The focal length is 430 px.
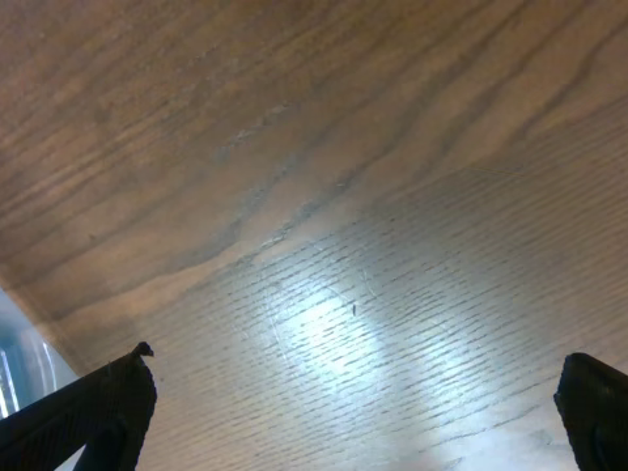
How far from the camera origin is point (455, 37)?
18.4cm

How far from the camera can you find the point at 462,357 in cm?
24.4

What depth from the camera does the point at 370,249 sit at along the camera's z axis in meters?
0.225

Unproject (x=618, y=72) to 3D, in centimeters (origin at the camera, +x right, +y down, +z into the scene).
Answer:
(14.0, -7.5, 18.1)

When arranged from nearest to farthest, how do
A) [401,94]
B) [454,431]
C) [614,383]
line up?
1. [614,383]
2. [401,94]
3. [454,431]

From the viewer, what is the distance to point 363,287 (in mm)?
233

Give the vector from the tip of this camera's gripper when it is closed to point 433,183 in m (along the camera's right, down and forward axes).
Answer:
(0.052, -0.060, 0.115)

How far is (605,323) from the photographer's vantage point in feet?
0.744

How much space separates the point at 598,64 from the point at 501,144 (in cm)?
5.4

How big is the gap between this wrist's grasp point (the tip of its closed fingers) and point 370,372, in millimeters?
168

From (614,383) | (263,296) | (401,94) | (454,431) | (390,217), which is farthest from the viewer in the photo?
(454,431)

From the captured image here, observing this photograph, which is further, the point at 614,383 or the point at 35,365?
the point at 35,365

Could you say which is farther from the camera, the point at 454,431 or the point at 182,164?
the point at 454,431

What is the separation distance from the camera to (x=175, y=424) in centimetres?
28.2

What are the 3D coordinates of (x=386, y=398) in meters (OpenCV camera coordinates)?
(0.045, 0.101, 0.259)

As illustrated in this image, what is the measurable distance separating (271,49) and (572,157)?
0.153 metres

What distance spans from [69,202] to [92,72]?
0.068m

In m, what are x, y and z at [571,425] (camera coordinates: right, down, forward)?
(0.054, 0.040, 0.084)

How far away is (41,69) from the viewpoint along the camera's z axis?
209 millimetres

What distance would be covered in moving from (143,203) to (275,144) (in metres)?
0.077

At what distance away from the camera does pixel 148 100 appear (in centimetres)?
20.9

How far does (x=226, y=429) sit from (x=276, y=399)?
4.2 cm

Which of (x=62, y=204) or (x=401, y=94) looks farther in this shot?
(x=62, y=204)

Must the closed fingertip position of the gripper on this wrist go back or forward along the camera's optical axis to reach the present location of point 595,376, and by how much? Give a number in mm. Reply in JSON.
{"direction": "back", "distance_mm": 18}

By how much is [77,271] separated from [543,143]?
0.839 feet

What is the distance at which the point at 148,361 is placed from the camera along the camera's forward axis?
10.44 inches

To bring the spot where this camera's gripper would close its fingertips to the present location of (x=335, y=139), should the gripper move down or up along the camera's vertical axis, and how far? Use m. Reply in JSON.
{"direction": "up", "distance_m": 0.081}
